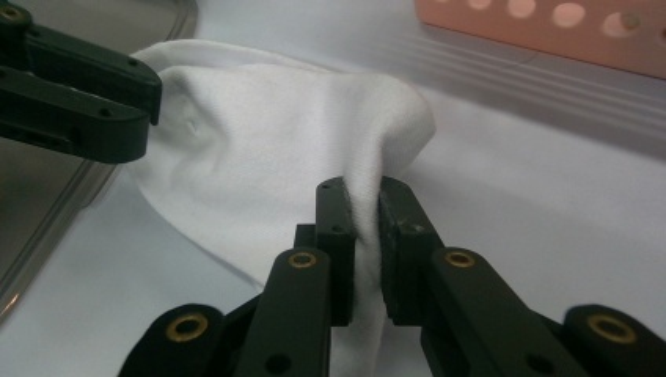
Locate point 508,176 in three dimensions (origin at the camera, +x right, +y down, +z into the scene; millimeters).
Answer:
(65, -5, 124)

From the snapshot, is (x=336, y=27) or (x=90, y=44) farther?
(x=336, y=27)

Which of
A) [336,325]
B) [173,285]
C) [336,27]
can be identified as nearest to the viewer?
[336,325]

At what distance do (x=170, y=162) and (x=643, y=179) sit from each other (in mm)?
167

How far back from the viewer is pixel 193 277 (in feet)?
0.481

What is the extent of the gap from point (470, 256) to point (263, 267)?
0.071 m

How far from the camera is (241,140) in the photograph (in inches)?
4.56

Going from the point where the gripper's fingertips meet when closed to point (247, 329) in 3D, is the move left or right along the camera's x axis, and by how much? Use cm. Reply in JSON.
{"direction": "left", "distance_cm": 2.5}

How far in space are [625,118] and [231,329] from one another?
0.472ft

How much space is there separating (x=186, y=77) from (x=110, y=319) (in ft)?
0.372

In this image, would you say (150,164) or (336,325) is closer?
(336,325)

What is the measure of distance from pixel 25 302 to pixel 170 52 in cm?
14.5

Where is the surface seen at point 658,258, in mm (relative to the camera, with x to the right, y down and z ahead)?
(101, 21, 104)

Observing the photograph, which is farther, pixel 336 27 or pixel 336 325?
pixel 336 27

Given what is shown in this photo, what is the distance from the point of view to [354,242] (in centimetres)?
7.8

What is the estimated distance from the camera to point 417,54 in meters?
0.151

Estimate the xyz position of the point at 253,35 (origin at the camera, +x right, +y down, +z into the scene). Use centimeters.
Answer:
(-4.2, -8.3, 18.3)

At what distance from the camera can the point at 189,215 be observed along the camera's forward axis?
0.135m

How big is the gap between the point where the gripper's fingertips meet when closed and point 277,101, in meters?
0.048

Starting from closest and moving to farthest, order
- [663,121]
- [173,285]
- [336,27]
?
1. [663,121]
2. [173,285]
3. [336,27]

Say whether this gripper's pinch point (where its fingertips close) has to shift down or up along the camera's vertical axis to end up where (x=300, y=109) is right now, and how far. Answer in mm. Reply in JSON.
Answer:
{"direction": "up", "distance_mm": 35}

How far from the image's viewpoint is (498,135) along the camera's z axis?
13.0 centimetres

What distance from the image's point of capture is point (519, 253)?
11.5cm

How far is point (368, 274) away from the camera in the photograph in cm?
8.9

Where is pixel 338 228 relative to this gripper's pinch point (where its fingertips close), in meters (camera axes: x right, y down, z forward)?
(-0.007, 0.001, -0.034)

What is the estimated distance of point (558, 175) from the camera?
0.120m

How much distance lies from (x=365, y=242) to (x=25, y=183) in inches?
8.24
